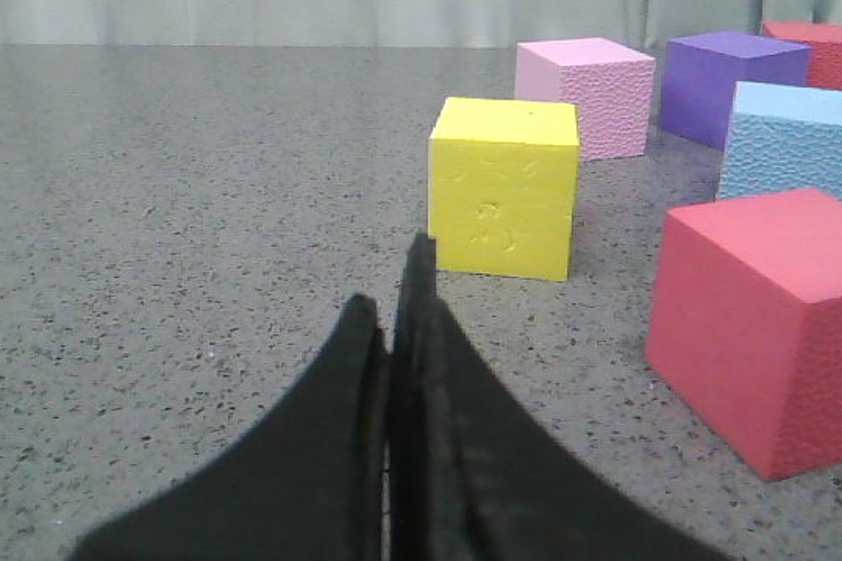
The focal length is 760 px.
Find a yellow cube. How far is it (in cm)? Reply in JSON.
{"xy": [505, 186], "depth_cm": 31.3}
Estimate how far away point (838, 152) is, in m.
0.338
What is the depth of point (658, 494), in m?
0.215
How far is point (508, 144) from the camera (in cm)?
30.7
